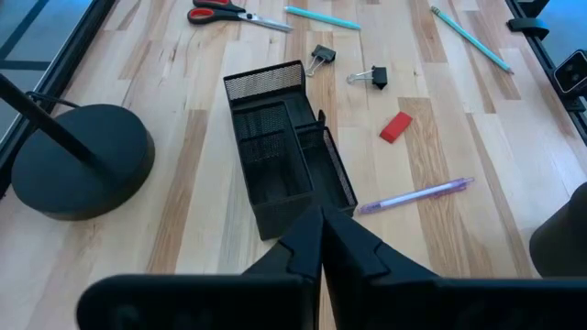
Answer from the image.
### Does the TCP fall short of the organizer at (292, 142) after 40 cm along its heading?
No

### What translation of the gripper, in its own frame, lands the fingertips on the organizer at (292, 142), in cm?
Left by 1.5 cm, down by 3.0 cm, forward by 22.1 cm

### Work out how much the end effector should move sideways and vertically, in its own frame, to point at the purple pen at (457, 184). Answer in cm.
Right by 18.1 cm, down by 8.3 cm

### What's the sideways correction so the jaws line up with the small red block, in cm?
Right by 12.8 cm

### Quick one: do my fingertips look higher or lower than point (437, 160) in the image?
Lower

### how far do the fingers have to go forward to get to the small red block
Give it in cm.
29.6 cm

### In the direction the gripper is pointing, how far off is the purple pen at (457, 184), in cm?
22.6 cm

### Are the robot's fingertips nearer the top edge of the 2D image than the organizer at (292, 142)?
No

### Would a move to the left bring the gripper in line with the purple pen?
No

